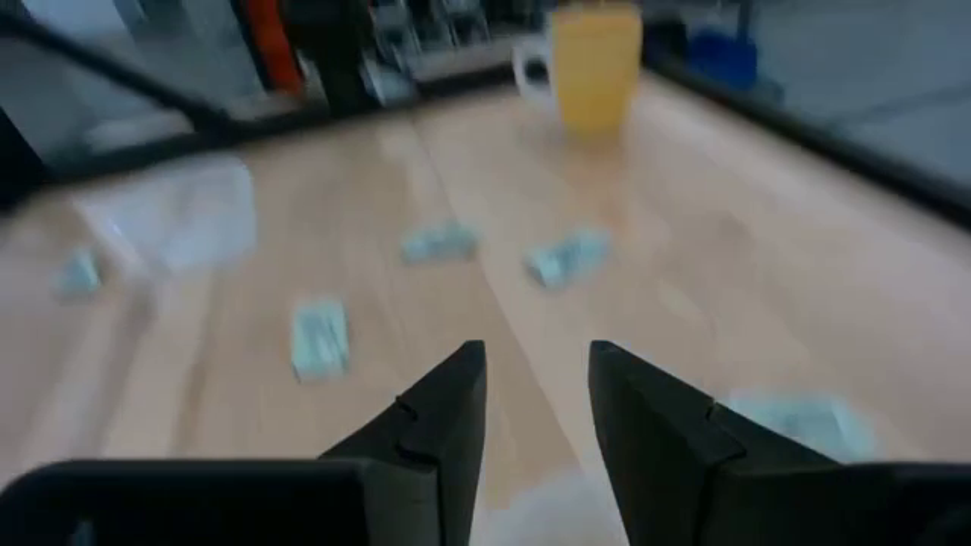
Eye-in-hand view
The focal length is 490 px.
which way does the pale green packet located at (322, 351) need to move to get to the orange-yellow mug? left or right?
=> right
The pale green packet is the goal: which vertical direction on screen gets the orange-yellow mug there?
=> down
